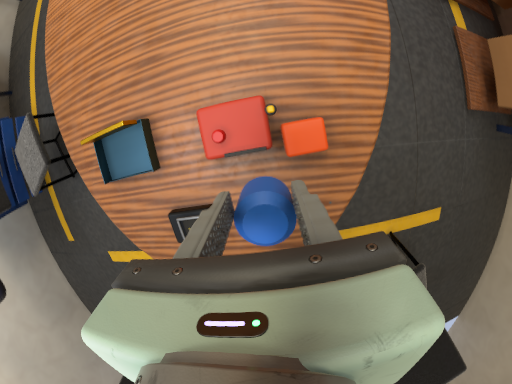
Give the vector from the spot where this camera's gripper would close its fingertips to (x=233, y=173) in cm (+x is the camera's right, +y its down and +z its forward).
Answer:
(-5.7, -4.8, 29.0)

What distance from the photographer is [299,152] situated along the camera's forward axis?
1.337ft

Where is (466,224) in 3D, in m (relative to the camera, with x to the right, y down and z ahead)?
(2.097, 0.324, 1.292)

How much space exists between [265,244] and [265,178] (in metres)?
0.064

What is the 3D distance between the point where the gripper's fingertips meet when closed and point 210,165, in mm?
315

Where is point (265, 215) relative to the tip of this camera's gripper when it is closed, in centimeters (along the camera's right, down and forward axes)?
(0.2, 1.4, -1.4)

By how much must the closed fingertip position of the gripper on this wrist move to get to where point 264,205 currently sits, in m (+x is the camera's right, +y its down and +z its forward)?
(0.002, 0.005, -0.017)

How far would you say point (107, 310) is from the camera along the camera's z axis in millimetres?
51

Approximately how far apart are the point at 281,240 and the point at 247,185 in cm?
6.3

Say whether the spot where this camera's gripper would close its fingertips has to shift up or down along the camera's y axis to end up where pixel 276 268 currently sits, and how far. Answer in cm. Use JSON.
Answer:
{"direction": "down", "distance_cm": 1.9}

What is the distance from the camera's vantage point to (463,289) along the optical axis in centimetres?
160.8

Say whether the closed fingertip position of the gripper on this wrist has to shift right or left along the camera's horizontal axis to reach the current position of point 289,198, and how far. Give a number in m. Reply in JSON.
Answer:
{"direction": "right", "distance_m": 0.024}

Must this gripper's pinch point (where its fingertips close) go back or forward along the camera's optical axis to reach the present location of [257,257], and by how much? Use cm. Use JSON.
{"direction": "back", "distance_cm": 11.3}

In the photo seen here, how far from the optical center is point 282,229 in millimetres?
176

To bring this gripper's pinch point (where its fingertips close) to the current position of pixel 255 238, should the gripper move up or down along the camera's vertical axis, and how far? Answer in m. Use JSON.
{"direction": "down", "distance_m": 0.035}

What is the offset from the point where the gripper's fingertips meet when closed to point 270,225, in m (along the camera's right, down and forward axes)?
(0.007, 0.023, -0.011)

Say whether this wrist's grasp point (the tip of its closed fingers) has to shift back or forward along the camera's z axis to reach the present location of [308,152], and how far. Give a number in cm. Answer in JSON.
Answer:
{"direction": "forward", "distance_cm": 22.2}

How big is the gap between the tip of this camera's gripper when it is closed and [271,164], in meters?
0.287

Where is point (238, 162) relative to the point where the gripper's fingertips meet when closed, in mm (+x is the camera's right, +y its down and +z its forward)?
(-45, -72, 280)

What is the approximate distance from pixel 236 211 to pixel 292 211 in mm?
48
